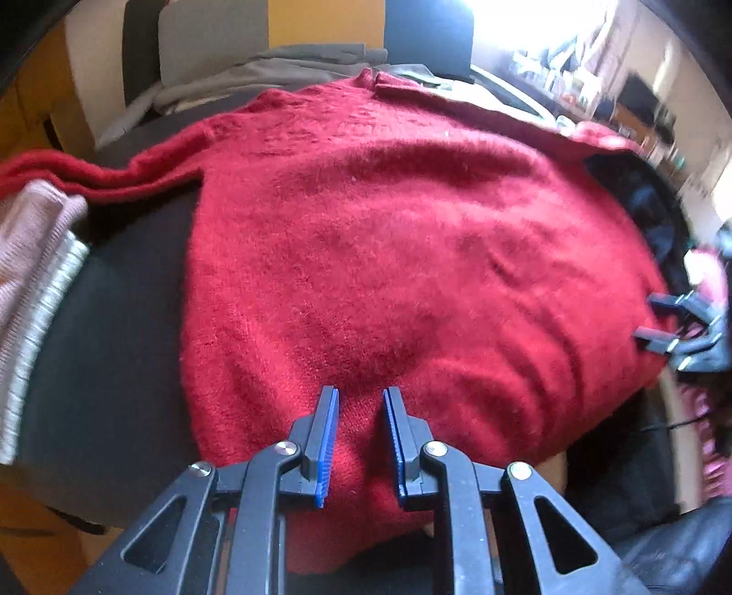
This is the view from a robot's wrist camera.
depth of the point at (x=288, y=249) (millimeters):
167
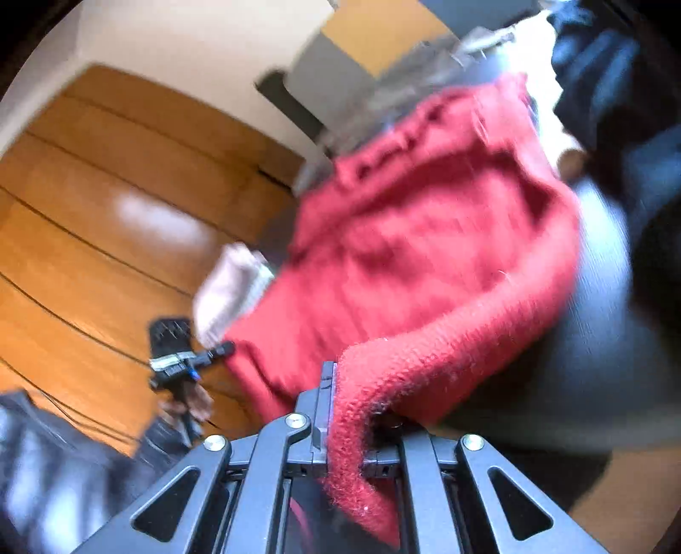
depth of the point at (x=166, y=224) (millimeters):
1068
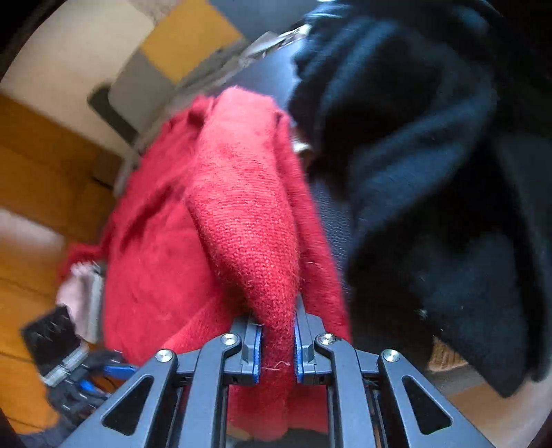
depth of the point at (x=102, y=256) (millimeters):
435
